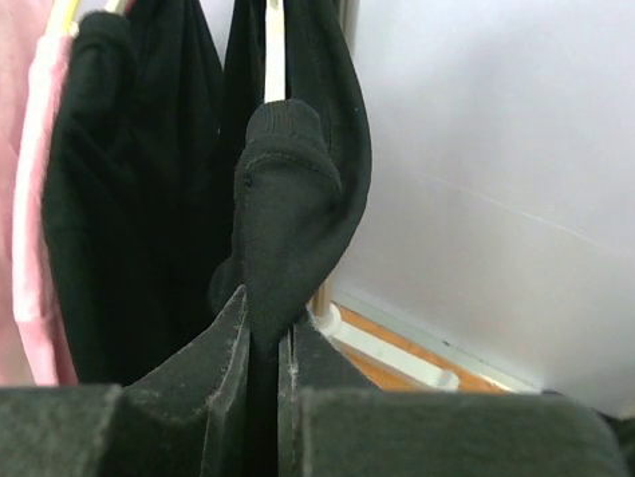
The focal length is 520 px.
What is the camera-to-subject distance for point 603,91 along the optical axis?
17.42 inches

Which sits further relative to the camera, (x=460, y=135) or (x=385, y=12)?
(x=460, y=135)

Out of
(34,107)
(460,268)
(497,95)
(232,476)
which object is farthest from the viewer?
(460,268)

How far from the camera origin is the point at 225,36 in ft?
1.98

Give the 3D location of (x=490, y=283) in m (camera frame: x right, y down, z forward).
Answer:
(0.205, 0.053, 0.628)

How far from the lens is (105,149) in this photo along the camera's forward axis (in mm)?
268

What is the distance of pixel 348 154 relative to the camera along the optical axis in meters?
0.19

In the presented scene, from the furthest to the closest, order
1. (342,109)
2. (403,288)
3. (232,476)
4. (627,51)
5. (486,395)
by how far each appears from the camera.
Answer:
(403,288) → (627,51) → (342,109) → (232,476) → (486,395)

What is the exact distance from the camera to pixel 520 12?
1.434ft

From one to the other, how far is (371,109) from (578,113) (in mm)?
199

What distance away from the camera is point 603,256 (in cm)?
53.3

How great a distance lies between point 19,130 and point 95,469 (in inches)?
16.43

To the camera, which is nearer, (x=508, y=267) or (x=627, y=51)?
(x=627, y=51)

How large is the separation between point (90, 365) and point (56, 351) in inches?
0.91

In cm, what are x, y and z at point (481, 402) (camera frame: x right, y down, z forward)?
(1.1, 1.1, 3.4)

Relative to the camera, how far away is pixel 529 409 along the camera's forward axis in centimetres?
3.4

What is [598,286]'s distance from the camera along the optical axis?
557 millimetres

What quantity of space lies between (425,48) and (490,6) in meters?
0.07

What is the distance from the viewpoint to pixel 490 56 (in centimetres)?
47.0

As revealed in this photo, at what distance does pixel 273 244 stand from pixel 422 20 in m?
0.42

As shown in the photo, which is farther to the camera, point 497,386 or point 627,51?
point 497,386

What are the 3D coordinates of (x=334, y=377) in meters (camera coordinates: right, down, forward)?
(0.003, 0.022, 0.084)

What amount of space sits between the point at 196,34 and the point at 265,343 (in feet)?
1.06
